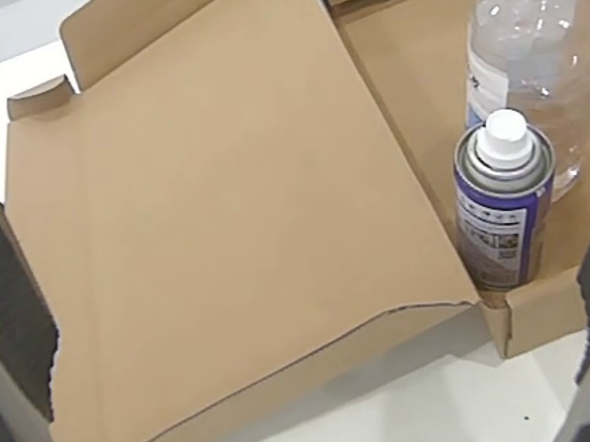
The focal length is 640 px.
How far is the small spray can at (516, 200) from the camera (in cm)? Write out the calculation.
Real size ≈ 4.2 cm
Edge pixels: (455, 200), (551, 200)
Size in pixels = 551 - 455 = 96 px
Depth = focal length * real size / size in pixels = 640 * 4.2 / 96 = 28.0 cm
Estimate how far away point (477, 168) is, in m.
0.283
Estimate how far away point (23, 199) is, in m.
0.459
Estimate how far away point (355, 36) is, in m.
0.492
